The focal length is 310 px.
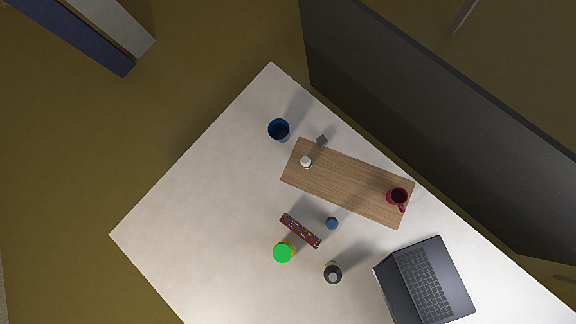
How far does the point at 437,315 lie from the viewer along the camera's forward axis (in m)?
1.164

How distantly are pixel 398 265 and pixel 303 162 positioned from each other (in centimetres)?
54.7

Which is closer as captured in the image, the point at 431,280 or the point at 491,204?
the point at 431,280

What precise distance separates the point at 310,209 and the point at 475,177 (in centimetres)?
75.8

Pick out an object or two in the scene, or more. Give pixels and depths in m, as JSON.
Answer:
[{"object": "cube", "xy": [322, 141], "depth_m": 1.304}, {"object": "laptop", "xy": [423, 285], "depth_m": 1.186}, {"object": "bottle", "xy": [332, 223], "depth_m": 1.135}, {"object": "box", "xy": [300, 231], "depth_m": 1.208}]

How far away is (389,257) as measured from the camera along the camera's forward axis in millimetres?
1190

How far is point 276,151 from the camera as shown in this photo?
136.3 cm

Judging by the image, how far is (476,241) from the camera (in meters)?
1.199

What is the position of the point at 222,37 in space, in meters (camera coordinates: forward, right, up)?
(2.268, -0.476, 0.907)

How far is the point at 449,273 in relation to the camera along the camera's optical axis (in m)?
1.182

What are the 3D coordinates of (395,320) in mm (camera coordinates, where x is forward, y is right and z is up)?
(1041, 358, -530)

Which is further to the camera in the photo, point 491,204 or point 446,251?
point 491,204

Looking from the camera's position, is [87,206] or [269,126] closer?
[269,126]

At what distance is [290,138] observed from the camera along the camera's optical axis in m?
1.364

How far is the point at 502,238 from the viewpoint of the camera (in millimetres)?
1760

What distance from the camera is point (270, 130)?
129.3 cm

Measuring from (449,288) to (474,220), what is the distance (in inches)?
33.15

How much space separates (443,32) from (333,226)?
1670mm
